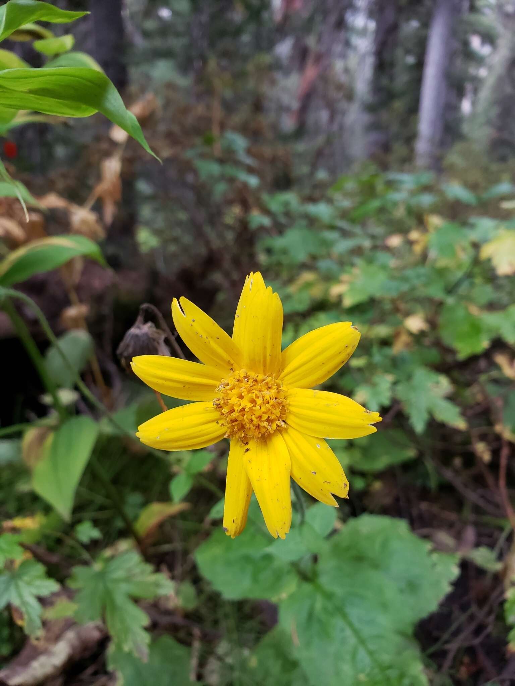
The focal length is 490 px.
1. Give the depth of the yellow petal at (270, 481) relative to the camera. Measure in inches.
The distance from the camera to the yellow petal at (270, 481) comes out to 4.0 inches.
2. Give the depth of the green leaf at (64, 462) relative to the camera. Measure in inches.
The distance from the camera to the green leaf at (64, 462) comes out to 6.7 inches.
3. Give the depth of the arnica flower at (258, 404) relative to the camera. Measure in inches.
The distance from the camera to the arnica flower at (258, 404) comes out to 4.2 inches.
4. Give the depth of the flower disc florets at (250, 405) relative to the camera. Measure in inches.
The distance from the camera to the flower disc florets at (250, 405) comes out to 4.2 inches.
